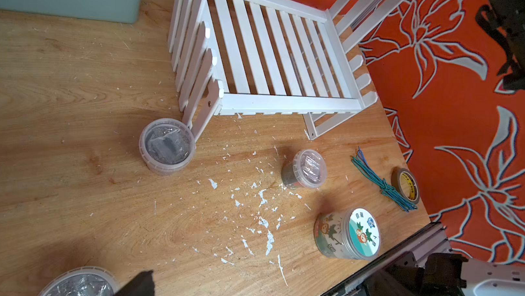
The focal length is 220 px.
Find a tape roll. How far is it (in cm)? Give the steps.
Location: (402, 179)
Edges: (394, 169), (419, 200)
Size in pixels = sqrt((419 - 394)^2 + (200 - 169)^2) = 40 px
True size: about 10.9 cm
Distance = focal length * true size / size in pixels = 220 * 10.9 / 40 = 60.0 cm
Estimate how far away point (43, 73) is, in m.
0.30
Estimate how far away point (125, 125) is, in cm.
33.4
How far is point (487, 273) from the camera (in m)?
0.38
